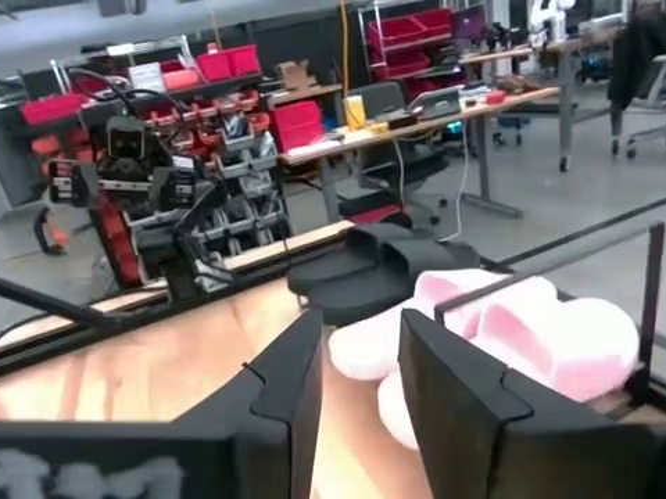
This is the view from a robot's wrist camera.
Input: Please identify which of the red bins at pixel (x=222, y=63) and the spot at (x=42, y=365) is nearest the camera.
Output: The spot at (x=42, y=365)
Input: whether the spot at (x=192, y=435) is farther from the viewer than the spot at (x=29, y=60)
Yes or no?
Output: No
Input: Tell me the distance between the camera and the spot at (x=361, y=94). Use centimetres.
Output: Approximately 289 cm
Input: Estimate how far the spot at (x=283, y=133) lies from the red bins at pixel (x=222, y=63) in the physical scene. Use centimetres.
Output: Approximately 54 cm
